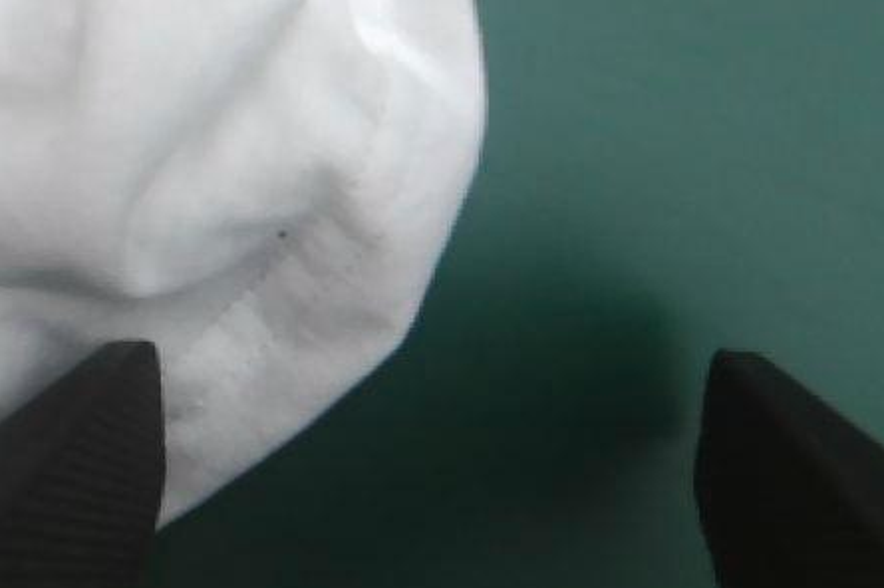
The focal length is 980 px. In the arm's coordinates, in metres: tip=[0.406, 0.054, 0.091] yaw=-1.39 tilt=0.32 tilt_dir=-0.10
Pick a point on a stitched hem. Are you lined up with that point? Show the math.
Stitched hem: at (324, 245)
Where the gripper would land: (426, 394)
Offset right in the image ≈ -0.014 m
Offset up in the image ≈ 0.021 m
Image right, in the arm's axes = (cos(yaw), sin(yaw)) = (cos(-1.39), sin(-1.39)) = (0.180, -0.984)
Image up, in the arm's axes = (-sin(yaw), cos(yaw)) = (0.984, 0.180)
Move = offset right · image right + offset up · image up = -0.014 · (0.180, -0.984) + 0.021 · (0.984, 0.180) = (0.018, 0.018) m
New position = tip + move = (0.406, 0.054) + (0.018, 0.018) = (0.424, 0.072) m
Length of the move = √(0.018² + 0.018²) = 0.025 m
Lined up (within 0.02 m)? 0.025 ≥ 0.02, so no
